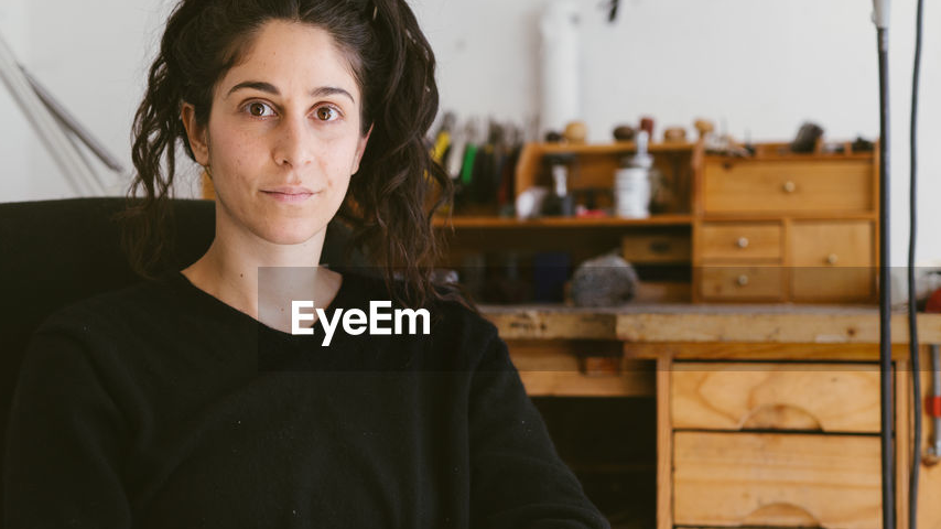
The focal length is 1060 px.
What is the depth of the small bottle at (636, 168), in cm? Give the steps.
Endpoints: (637, 131), (634, 219)
True size ≈ 15.1 cm
Apparent size = √((637 − 634)² + (219 − 131)²) = 88 px
Depth = focal length × true size ÷ apparent size = 1060 × 15.1 ÷ 88 = 181.9 cm
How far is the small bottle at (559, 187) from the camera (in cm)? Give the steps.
Endpoints: (564, 158), (556, 216)
True size ≈ 10.3 cm
Apparent size = √((564 − 556)² + (216 − 158)²) = 59 px
Depth = focal length × true size ÷ apparent size = 1060 × 10.3 ÷ 59 = 185.1 cm
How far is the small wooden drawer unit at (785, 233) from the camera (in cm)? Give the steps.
Endpoints: (693, 224), (877, 224)
True size ≈ 30.7 cm
Apparent size = 877 − 693 = 184 px
Depth = focal length × true size ÷ apparent size = 1060 × 30.7 ÷ 184 = 176.9 cm
